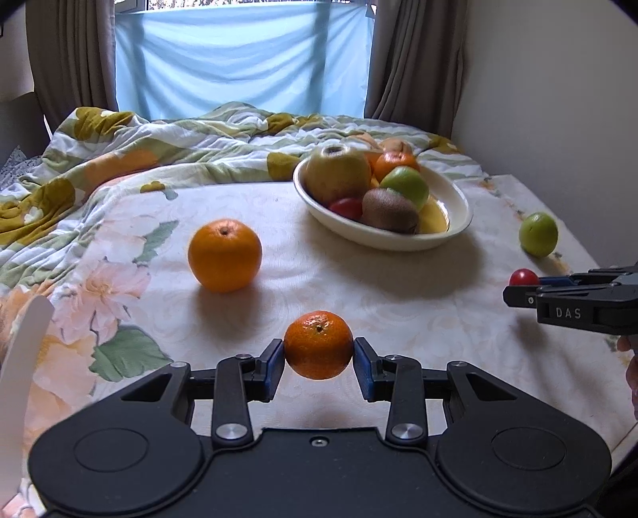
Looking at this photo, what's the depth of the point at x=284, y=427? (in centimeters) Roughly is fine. about 16 centimeters
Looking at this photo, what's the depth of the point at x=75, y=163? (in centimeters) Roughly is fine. about 67 centimeters
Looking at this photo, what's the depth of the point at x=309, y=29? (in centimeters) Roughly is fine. about 106 centimeters
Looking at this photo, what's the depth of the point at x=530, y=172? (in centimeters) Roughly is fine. about 83 centimeters
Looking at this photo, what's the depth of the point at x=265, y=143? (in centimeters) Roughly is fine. about 93 centimeters
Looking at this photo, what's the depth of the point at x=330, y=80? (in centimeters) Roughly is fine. about 128 centimeters
